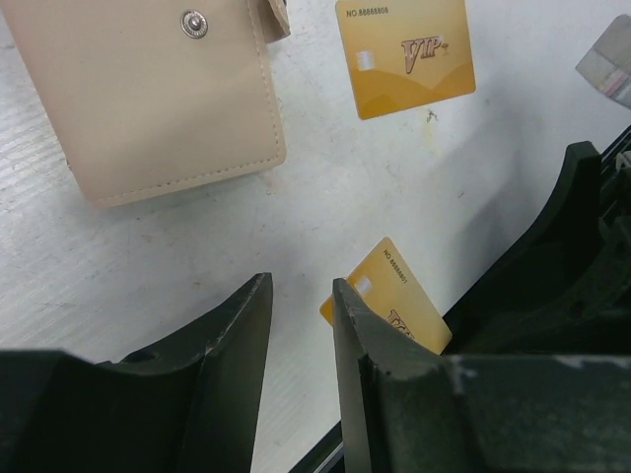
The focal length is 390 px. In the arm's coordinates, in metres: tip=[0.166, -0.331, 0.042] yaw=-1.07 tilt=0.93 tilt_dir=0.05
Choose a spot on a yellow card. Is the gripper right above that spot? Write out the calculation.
Yellow card: at (406, 46)
Where the gripper would land: (271, 274)
Error right in the image: about 0.071 m
Error up in the image: about 0.111 m
Image right, in the arm's axes = (cos(yaw), sin(yaw)) = (cos(-1.07), sin(-1.07)) = (0.480, -0.877)
Image up, in the arm's axes = (-sin(yaw), cos(yaw)) = (0.877, 0.480)
Move = error right * image right + error up * image up = 0.071 * (0.480, -0.877) + 0.111 * (0.877, 0.480) = (0.131, -0.009) m
Goal = tip + move = (0.166, -0.331) + (0.131, -0.009) = (0.297, -0.340) m
Distance to move = sqrt(0.131^2 + (-0.009)^2) = 0.131 m
Lined up (within 0.02 m)? 0.131 >= 0.02, so no
